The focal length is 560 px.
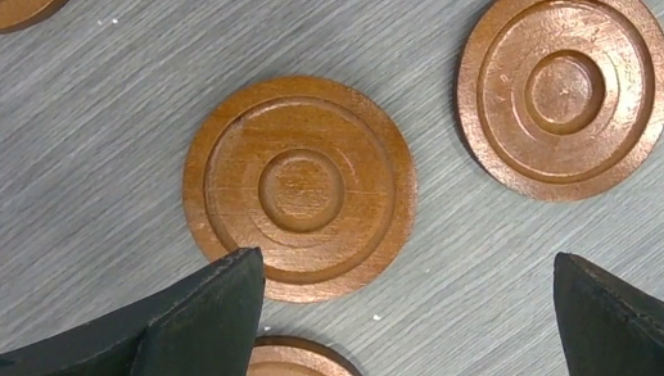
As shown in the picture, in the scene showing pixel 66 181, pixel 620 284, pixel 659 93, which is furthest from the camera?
pixel 66 181

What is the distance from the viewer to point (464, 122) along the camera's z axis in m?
0.26

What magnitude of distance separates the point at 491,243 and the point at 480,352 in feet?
0.20

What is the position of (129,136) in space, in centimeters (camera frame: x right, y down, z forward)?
(-9.3, -2.4, 27.5)

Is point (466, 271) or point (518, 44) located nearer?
point (518, 44)

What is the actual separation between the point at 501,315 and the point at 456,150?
0.304ft

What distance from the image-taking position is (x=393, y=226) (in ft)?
0.88

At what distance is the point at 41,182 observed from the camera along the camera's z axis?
28.0 cm

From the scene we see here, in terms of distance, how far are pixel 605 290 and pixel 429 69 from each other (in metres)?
0.18

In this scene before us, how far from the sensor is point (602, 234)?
10.91 inches

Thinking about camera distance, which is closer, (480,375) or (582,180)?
(582,180)

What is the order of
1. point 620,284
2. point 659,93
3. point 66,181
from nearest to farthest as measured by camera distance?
1. point 620,284
2. point 659,93
3. point 66,181

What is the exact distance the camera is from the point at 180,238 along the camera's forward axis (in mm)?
283

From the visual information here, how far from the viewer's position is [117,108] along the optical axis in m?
0.27

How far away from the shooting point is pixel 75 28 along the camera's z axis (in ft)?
0.88

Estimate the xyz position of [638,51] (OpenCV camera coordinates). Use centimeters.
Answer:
(14.9, -6.7, 25.1)

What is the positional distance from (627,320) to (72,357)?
88 millimetres

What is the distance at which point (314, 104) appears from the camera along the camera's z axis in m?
0.26

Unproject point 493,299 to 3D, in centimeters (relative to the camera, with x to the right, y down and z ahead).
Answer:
(8.6, 5.9, 28.5)

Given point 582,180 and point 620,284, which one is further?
point 582,180

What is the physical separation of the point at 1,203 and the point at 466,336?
0.773 ft

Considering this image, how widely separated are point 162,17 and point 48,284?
0.14 m

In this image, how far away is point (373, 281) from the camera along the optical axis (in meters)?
0.28
